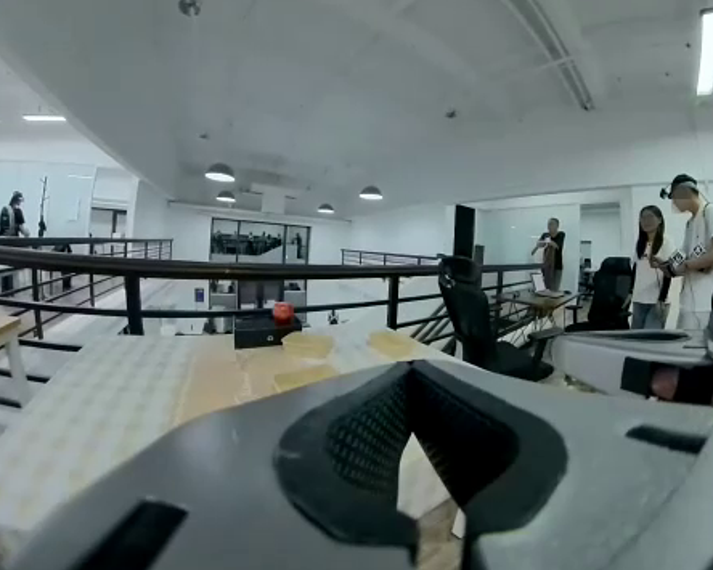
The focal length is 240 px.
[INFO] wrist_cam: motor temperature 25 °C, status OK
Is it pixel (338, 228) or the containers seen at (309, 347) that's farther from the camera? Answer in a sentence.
That would be pixel (338, 228).

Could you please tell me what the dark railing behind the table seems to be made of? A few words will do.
Black-painted metal

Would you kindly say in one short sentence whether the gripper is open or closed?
The gripper's jaws look closed, with their tips meeting.

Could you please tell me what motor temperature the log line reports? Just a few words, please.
25 °C

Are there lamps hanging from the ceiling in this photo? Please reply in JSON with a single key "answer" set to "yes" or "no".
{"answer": "yes"}

